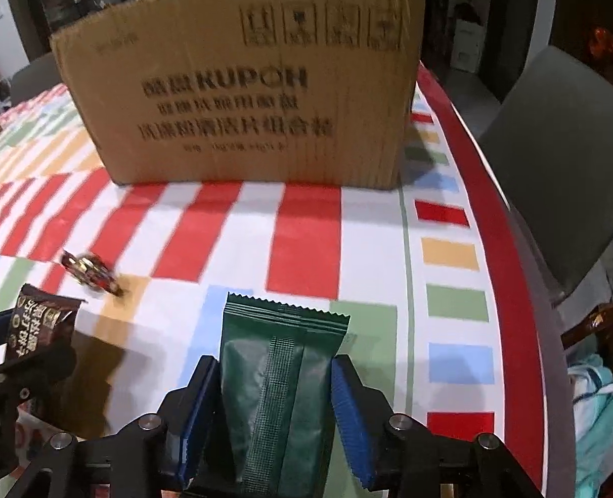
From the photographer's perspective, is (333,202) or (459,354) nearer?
(459,354)

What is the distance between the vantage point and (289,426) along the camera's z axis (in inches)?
3.93

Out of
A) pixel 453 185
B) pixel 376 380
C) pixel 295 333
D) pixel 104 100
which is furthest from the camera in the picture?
pixel 453 185

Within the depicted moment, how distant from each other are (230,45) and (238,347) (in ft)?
0.50

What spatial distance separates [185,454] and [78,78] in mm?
227

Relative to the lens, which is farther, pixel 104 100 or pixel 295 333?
pixel 104 100

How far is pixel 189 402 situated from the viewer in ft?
0.26

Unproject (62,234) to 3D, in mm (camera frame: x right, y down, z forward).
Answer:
(-203, -17, 204)

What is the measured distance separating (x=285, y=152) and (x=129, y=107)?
11.3cm

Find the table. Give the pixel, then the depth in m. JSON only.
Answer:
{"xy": [456, 229], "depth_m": 0.203}

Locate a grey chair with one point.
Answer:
(572, 164)

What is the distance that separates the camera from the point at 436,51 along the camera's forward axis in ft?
9.46

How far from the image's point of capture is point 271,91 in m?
0.17

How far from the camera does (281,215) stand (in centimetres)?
20.9

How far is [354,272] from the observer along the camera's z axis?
0.18 meters

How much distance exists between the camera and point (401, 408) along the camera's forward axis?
0.432 ft

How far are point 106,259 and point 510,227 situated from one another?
0.30 m

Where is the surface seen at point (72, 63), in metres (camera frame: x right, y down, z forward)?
(-0.149, -0.131, 0.136)

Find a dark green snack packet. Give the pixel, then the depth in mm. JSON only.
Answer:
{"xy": [276, 396], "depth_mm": 105}

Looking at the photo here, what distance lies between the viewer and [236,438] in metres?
0.10
